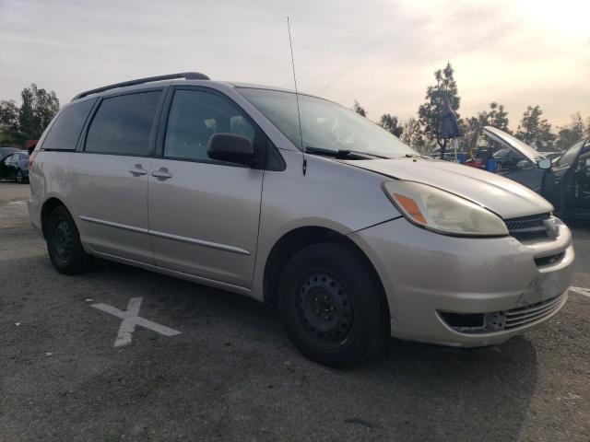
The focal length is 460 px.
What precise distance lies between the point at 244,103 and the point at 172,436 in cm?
204

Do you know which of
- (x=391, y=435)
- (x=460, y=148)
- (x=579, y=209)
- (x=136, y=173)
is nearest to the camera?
(x=391, y=435)

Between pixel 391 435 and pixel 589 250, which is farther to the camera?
pixel 589 250

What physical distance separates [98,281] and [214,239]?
1.98 meters

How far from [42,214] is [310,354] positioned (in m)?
3.47

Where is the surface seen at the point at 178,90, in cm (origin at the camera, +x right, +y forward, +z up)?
(-90, 352, 100)

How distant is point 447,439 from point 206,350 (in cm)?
151

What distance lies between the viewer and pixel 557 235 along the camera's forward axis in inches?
104

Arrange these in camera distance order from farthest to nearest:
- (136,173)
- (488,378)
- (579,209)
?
(579,209), (136,173), (488,378)

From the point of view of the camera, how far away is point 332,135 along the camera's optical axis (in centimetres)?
320

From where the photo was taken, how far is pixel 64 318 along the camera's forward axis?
11.3ft

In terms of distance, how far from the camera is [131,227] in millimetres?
3645

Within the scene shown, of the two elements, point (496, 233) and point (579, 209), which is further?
point (579, 209)

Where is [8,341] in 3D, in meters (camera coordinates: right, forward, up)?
(-1.89, 3.02, -0.79)

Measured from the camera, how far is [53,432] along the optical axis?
203 cm

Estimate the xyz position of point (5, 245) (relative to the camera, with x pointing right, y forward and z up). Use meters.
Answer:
(-3.83, 6.06, -0.32)

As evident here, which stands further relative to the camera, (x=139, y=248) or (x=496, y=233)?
(x=139, y=248)

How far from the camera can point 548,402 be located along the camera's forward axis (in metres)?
2.29

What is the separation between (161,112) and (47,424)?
7.52 feet

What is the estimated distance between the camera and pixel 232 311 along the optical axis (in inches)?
142

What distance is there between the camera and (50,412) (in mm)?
2193

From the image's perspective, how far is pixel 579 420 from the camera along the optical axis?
215cm

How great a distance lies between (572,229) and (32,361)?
7.72 meters
